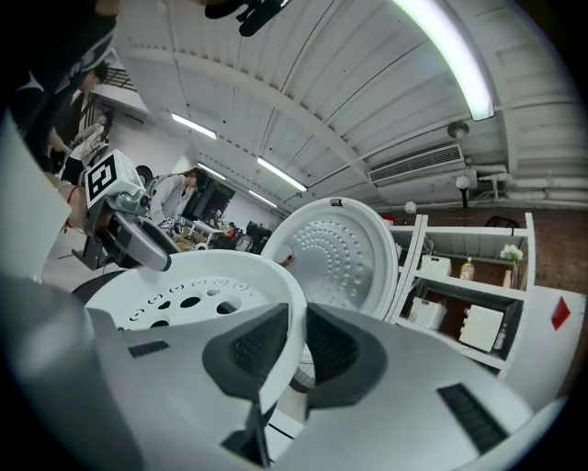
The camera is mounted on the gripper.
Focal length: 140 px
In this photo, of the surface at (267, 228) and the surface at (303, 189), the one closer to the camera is the surface at (303, 189).
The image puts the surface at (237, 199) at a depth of 5.2 metres.
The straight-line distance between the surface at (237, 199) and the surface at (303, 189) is 3.5 metres.
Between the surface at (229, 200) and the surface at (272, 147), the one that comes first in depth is the surface at (272, 147).
